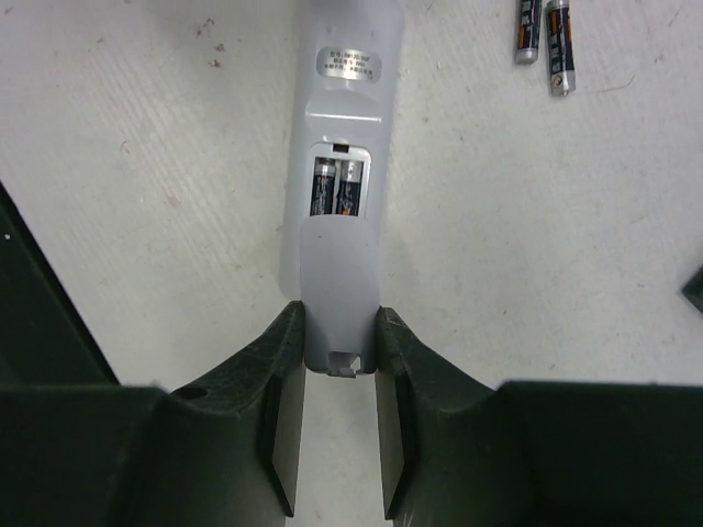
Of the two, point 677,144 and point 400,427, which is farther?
point 677,144

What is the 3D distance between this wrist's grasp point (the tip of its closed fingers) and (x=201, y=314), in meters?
0.096

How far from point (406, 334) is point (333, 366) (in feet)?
0.097

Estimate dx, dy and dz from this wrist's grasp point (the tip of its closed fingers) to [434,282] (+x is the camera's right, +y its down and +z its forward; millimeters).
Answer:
(46, -8, 71)

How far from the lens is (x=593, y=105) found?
0.700ft

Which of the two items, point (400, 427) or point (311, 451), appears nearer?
point (400, 427)

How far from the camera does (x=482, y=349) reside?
8.95 inches

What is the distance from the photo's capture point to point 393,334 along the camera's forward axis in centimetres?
11.3

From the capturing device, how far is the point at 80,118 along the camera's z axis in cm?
19.7

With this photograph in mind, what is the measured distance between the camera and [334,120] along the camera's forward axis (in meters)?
0.184

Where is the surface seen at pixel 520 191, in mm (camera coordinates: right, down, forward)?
(86, -35, 217)

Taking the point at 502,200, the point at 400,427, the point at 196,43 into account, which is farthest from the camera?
the point at 502,200

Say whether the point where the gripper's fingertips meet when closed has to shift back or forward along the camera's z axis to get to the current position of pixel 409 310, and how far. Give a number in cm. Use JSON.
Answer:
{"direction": "forward", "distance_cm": 7.2}

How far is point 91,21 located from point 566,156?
23.3 cm

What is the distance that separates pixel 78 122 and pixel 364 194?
5.36 inches

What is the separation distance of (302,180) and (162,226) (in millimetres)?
73

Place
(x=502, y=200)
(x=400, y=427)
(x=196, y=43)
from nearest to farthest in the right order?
(x=400, y=427), (x=196, y=43), (x=502, y=200)

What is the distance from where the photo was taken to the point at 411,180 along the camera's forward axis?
212mm

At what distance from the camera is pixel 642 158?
0.719ft

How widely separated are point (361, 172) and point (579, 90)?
0.120 meters

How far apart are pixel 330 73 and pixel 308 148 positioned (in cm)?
3.3

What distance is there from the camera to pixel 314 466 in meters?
0.230

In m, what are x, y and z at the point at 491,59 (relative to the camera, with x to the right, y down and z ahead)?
(0.069, -0.097, 0.207)

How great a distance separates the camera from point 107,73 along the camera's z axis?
0.195 metres

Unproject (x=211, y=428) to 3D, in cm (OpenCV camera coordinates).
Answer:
(-1.4, 1.7, 4.5)

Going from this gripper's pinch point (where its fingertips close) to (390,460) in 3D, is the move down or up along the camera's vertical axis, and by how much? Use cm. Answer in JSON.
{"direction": "down", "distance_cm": 2.5}

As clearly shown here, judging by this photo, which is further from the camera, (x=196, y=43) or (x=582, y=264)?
(x=582, y=264)
